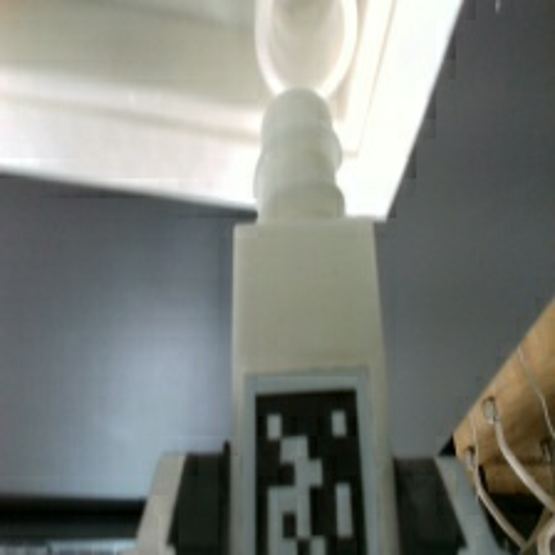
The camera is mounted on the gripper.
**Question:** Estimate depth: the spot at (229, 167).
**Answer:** 15 cm from the camera.

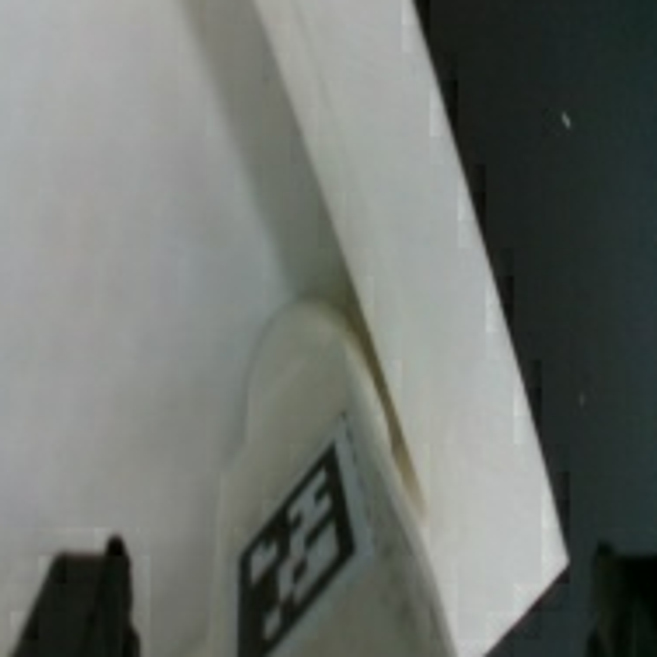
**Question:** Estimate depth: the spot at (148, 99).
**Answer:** 13 cm from the camera.

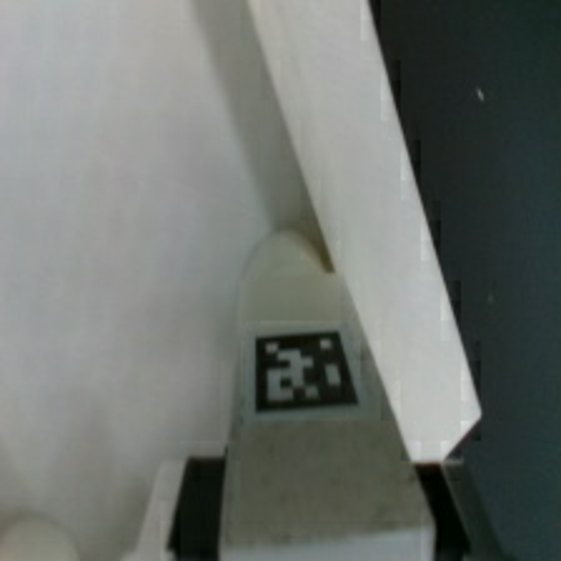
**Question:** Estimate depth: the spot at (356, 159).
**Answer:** 11 cm from the camera.

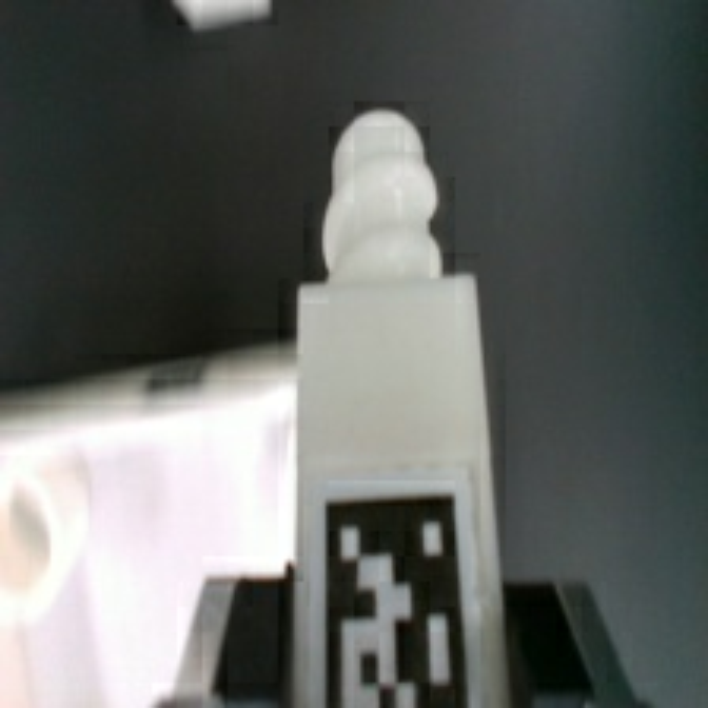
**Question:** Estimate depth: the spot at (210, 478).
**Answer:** 21 cm from the camera.

